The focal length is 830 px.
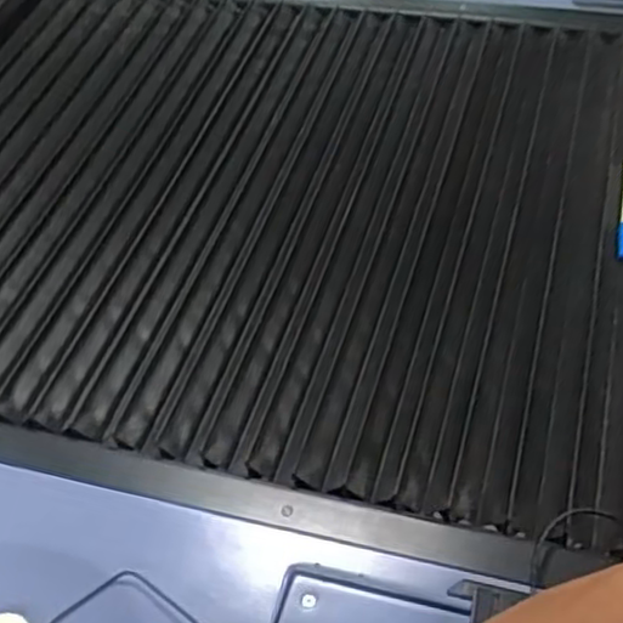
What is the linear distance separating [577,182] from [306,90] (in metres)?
0.368

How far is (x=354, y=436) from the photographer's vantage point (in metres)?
0.717

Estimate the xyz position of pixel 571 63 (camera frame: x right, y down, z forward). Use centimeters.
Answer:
(33.0, -31.4, 105.1)

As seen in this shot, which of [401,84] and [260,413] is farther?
[401,84]

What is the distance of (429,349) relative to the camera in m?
0.787

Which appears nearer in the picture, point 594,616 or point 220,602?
point 594,616

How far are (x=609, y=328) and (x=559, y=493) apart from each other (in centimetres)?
19.4

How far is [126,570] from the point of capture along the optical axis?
2.129 feet

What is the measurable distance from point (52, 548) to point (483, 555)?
34.3 cm

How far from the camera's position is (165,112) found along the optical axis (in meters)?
1.088

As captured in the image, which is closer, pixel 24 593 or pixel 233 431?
pixel 24 593

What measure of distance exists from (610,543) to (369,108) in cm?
63.4

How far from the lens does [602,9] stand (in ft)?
3.613

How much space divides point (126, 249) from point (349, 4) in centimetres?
50.2

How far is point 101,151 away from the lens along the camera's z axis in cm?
104.4

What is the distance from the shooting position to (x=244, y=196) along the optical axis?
93.2 centimetres

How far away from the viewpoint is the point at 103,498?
700mm

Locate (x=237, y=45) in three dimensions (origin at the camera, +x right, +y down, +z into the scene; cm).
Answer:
(-10.1, -36.3, 115.1)

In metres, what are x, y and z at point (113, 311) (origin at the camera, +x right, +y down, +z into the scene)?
(-0.202, 0.000, 0.857)

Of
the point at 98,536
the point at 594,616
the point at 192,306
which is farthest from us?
the point at 192,306

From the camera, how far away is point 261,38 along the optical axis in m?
1.144

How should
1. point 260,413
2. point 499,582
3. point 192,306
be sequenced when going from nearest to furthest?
1. point 499,582
2. point 260,413
3. point 192,306

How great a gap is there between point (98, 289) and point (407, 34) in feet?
1.825
